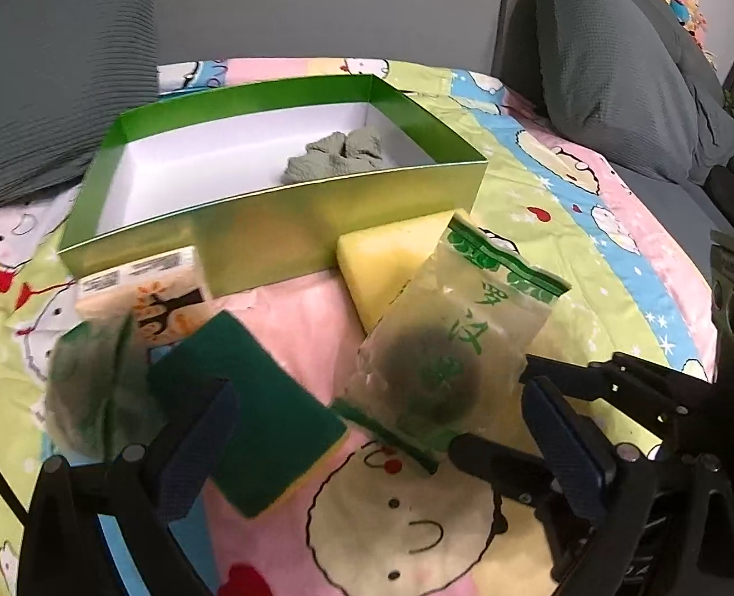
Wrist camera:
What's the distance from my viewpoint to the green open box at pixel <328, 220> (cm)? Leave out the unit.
18.9

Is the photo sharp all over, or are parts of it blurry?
Slightly soft and blurry in places

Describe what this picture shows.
Black gripper jaws reach over a colourful cartoon-print cover holding an open box with a crumpled cloth inside, sponges, clear packets and a small printed pack, with grey cushions behind.

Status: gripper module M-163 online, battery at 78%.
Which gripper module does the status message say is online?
M-163

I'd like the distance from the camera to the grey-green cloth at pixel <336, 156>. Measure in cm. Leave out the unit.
25.4

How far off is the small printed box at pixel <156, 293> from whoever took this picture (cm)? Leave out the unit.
14.4

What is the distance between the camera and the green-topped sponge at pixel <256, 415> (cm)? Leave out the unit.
14.0

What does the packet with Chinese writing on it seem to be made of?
It seems to be made of clear plastic with green printing.

